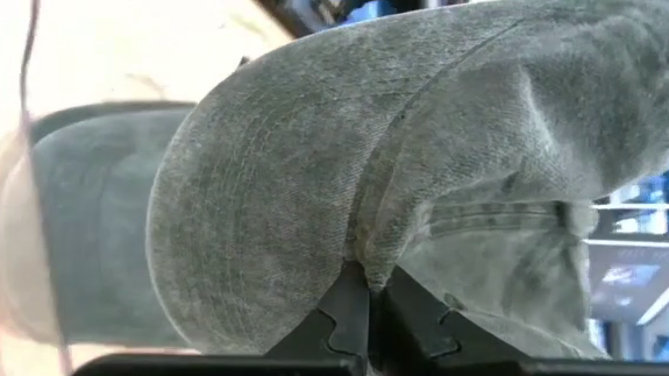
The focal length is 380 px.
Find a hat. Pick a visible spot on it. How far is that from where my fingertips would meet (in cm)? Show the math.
Where the fingertips would meet: pixel (356, 278), depth ≈ 11.0 cm
Hat: pixel (94, 160), depth ≈ 21.2 cm
Forward = object depth − fingertip depth = 21.2 − 11.0 = 10.2 cm
Right of the fingertips ≈ -13.9 cm
Down from the fingertips ≈ -4.9 cm
Straight-line distance = √(forward² + right² + down²) = √(10.2² + (-13.9)² + (-4.9)²) = 17.9 cm
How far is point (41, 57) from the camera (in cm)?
23.9
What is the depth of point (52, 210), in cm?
20.4
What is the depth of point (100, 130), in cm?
22.2
